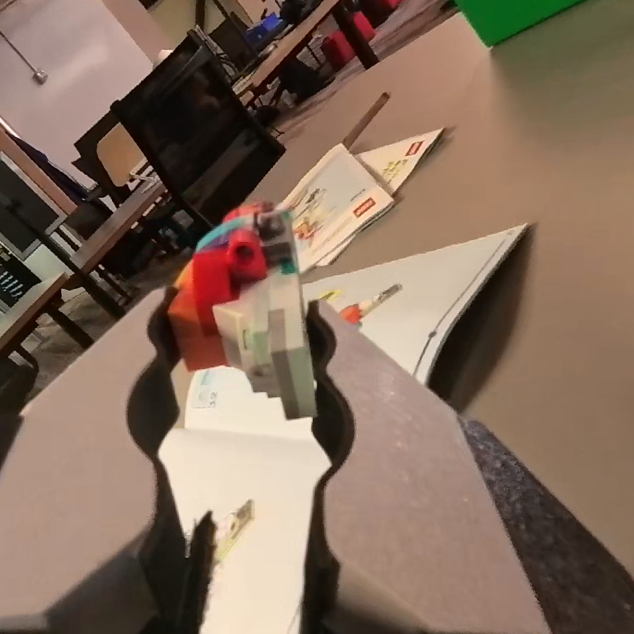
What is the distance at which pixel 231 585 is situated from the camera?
19.0 centimetres

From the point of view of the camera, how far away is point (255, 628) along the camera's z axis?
0.560 ft

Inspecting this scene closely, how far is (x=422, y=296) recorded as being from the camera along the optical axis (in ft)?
0.831

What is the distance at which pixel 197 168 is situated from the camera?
2.126 meters

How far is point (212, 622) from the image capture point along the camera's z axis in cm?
18.4

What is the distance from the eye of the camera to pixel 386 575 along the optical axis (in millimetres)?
68

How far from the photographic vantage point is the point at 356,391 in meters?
0.101

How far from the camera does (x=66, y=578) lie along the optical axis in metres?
0.061

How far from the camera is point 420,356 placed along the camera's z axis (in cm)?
21.4

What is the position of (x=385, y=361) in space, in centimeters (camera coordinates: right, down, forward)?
(1.2, 0.9, 11.2)
